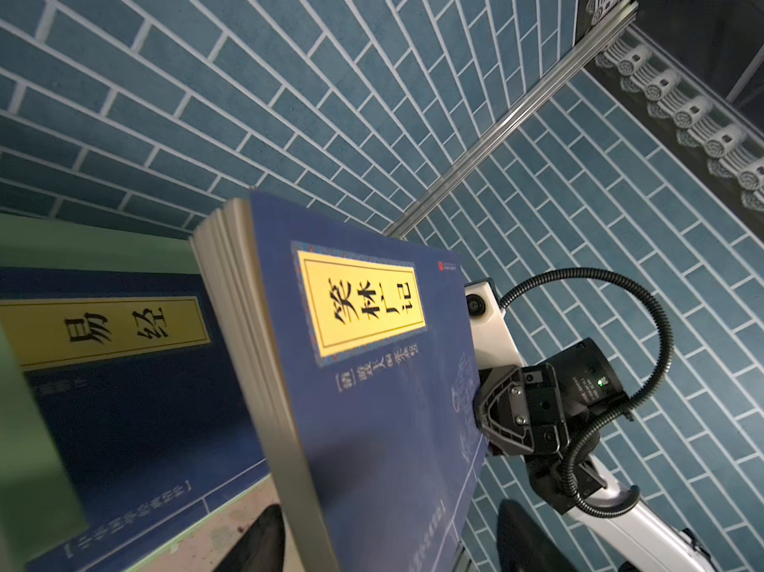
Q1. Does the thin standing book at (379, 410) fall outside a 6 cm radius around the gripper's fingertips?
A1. No.

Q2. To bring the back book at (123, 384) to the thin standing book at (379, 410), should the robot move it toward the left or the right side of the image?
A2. right

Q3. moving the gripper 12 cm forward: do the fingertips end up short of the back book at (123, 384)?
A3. No.

